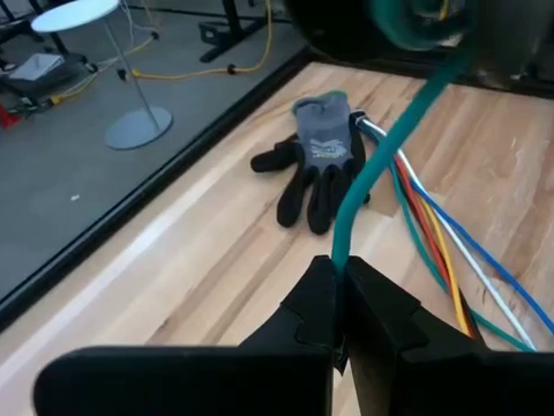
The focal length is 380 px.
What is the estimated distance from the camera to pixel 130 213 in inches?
17.84

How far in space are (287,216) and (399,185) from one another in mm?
129

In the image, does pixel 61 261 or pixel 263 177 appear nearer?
pixel 61 261

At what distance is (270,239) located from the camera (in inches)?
15.60

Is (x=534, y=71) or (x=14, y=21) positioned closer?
(x=534, y=71)

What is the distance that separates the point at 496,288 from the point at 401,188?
5.62 inches

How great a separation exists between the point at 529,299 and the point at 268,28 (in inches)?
127.89

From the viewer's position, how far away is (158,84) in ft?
8.845

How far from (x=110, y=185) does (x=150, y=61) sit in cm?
153.6

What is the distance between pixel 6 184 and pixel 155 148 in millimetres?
838

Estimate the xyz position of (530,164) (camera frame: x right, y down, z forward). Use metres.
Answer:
(0.283, -0.048, 0.401)

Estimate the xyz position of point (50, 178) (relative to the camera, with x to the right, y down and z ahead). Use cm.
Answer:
(-122.7, -15.9, 207.6)

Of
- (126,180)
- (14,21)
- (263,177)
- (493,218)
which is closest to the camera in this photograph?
(493,218)

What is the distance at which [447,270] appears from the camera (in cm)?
32.5

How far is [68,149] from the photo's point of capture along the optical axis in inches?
89.18

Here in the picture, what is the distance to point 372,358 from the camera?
0.227 feet

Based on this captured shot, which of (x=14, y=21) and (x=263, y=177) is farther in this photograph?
(x=14, y=21)

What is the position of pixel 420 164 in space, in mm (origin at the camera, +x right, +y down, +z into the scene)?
(170, -51, 433)

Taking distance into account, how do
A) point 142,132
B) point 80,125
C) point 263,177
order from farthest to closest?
point 80,125
point 142,132
point 263,177

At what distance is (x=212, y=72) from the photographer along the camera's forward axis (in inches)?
106.09

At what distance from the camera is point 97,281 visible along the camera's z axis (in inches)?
15.67

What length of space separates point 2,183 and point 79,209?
0.652 m

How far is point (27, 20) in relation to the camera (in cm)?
362.2
